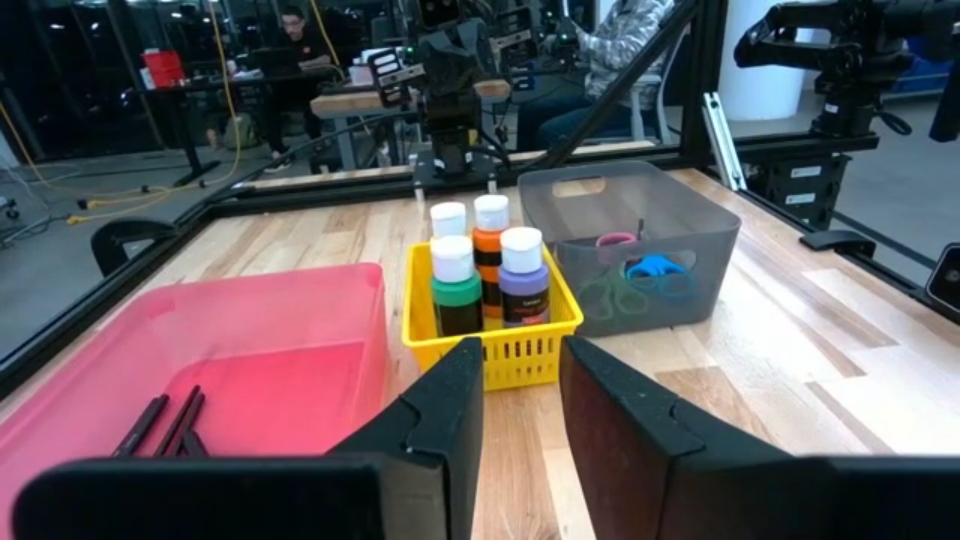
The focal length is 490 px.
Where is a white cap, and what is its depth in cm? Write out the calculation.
Pixel: (521, 239)
Edge pixels: (522, 227), (522, 273)
Size in pixels = 273 − 227 = 46 px
True size ≈ 3.0 cm
Depth = focal length × true size / size in pixels = 490 × 3.0 / 46 = 32.0 cm
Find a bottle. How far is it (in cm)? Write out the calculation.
Pixel: (525, 275)
Edge pixels: (498, 276), (548, 276)
Size in pixels = 548 − 498 = 50 px
True size ≈ 3.2 cm
Depth = focal length × true size / size in pixels = 490 × 3.2 / 50 = 31.4 cm
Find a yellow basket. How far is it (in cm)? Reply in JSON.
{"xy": [521, 350], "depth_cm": 31.2}
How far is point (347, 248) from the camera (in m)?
0.582
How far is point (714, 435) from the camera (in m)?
0.063
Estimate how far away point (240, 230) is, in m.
0.667
